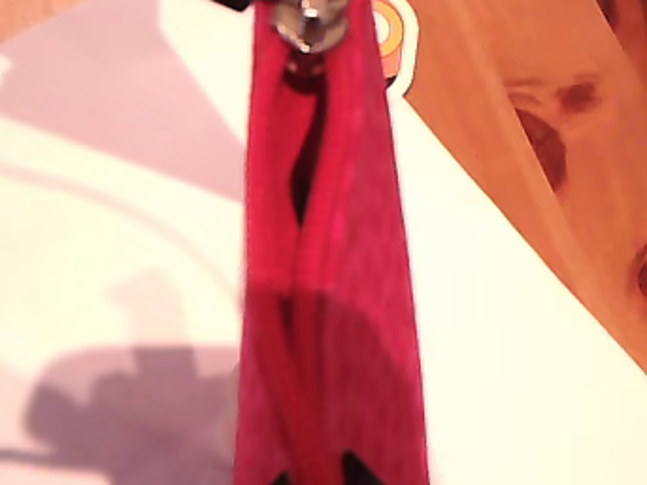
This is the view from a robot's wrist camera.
viewer distance to pixel x=515, y=93 (centimetres) = 30.1
pixel x=312, y=65 ↔ pixel x=329, y=12 distance (centimetres) = 0.8
range pixel x=578, y=216 to pixel x=57, y=231 (centimetres) = 16.8
distance pixel x=515, y=93 to pixel x=106, y=423 (centimetres) = 17.6
